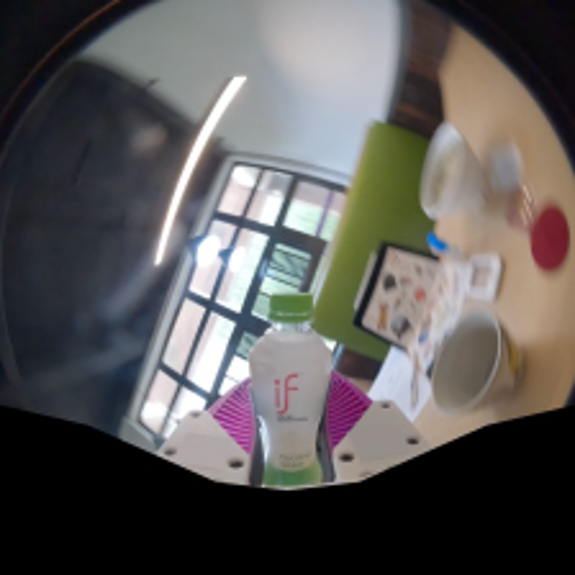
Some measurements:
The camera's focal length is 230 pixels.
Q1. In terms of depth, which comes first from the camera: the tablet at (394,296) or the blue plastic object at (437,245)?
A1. the blue plastic object

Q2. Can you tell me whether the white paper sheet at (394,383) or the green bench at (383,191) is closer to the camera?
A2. the white paper sheet

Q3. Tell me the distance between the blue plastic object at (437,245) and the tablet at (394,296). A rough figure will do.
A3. 0.20 m

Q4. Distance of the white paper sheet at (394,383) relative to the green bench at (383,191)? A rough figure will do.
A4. 0.96 m

